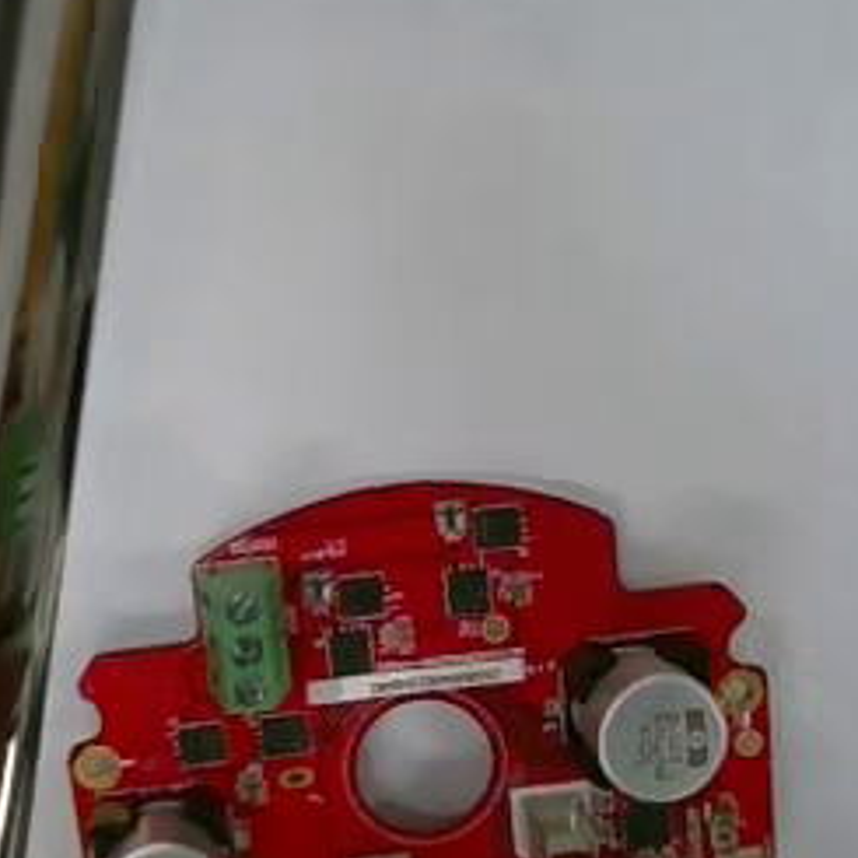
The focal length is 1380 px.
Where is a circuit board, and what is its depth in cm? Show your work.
Location: (418, 817)
Opposite edges: (80, 820), (769, 800)
Span in the image = √((769 − 80)² + (820 − 800)²) = 689 px
Actual span ≈ 9.1 cm
Distance from the camera = focal length × actual span ÷ span in the image = 1380 × 9.1 ÷ 689 = 18.2 cm
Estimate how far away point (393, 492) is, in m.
0.173
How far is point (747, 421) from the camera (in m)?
0.174
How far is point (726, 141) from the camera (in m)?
0.164
